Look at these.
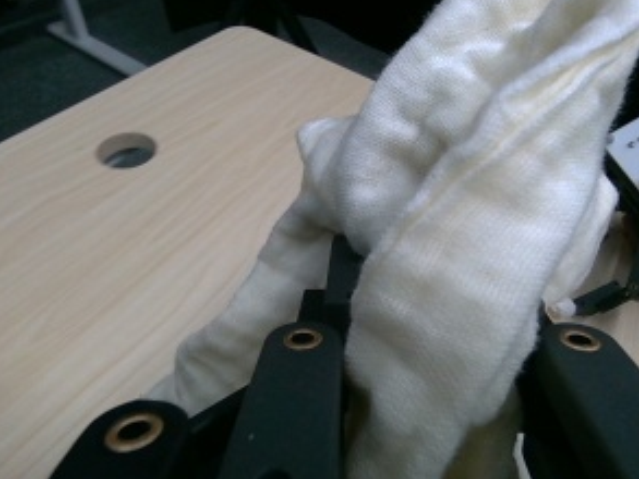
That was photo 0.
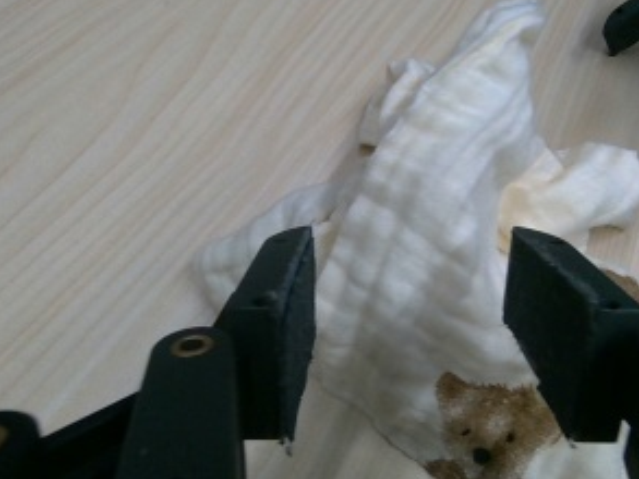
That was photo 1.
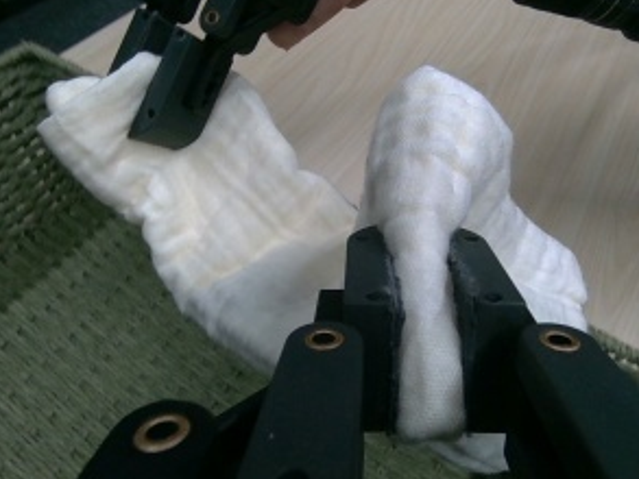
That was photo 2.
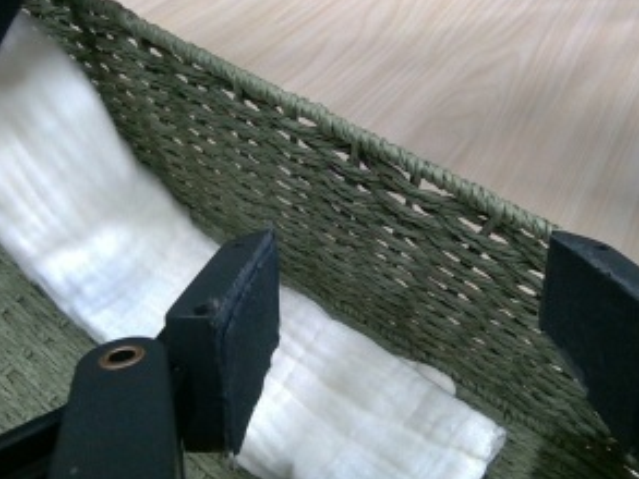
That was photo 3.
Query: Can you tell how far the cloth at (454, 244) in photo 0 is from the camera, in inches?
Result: about 2.7 inches
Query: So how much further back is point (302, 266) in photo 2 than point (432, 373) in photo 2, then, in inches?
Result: about 3.1 inches
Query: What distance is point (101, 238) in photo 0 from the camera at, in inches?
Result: about 14.6 inches
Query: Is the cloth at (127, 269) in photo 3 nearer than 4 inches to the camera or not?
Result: nope
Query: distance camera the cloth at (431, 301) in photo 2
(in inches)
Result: about 3.5 inches
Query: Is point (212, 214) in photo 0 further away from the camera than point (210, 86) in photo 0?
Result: nope
